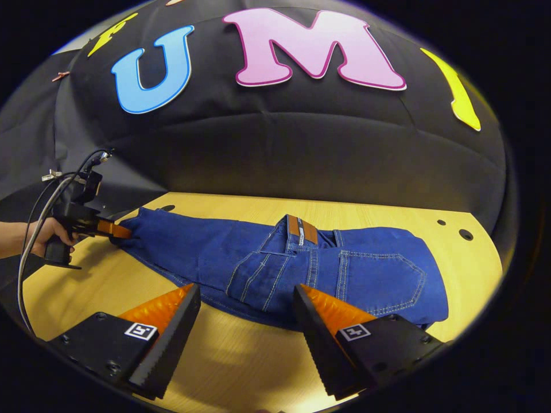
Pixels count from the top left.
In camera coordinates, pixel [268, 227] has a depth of 35.5 cm.
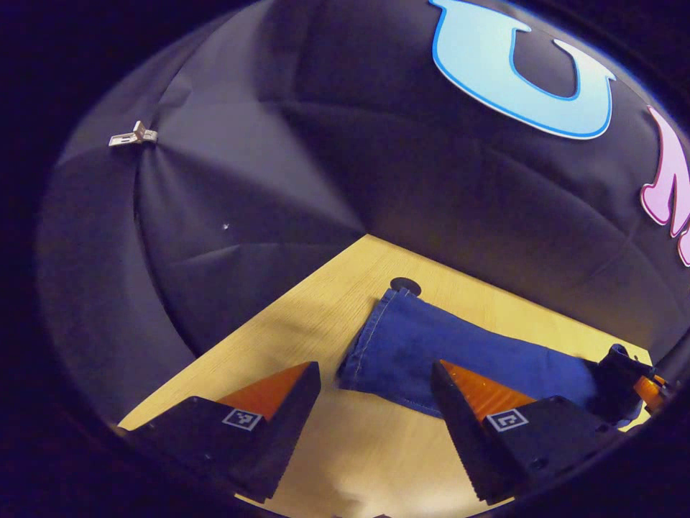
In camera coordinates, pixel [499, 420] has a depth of 5.5 cm.
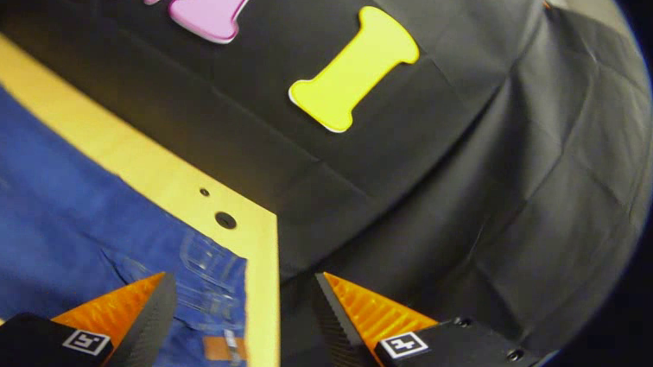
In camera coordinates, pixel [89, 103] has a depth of 47.9 cm.
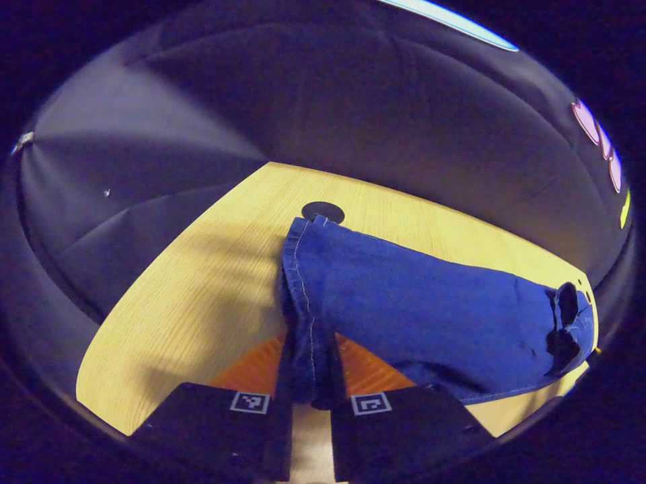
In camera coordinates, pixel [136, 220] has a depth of 29.6 cm.
